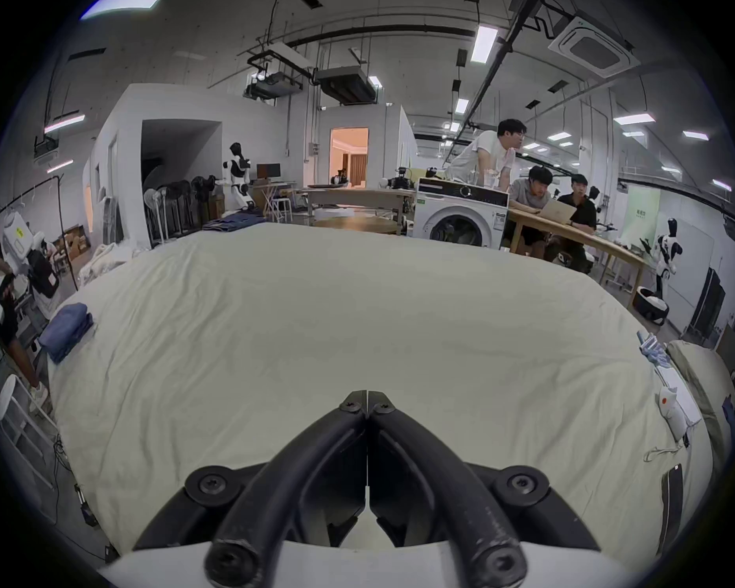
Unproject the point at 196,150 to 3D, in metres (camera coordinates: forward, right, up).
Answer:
(3.416, -3.932, 3.300)

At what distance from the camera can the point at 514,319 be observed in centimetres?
38.1

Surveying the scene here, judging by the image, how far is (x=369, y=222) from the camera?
190.1 cm

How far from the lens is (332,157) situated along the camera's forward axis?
5.588m

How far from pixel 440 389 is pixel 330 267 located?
0.400 metres

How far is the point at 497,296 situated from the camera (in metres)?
0.465

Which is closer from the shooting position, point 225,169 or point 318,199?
point 318,199

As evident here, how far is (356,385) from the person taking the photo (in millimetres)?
245

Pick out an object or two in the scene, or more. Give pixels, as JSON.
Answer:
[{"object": "pillow", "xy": [700, 385]}, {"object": "blue shirt", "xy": [66, 330]}]

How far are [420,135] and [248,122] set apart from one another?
582.9cm

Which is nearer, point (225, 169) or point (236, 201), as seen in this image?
point (225, 169)

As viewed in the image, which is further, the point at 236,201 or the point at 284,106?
the point at 284,106

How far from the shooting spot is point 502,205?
3.722ft

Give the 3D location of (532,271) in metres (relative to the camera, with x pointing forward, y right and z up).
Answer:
(0.662, 0.595, 0.083)

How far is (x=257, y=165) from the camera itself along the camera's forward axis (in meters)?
4.200

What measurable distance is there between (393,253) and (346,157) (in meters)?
6.505

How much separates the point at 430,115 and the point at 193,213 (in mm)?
8106

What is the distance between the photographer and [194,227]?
3.811 metres
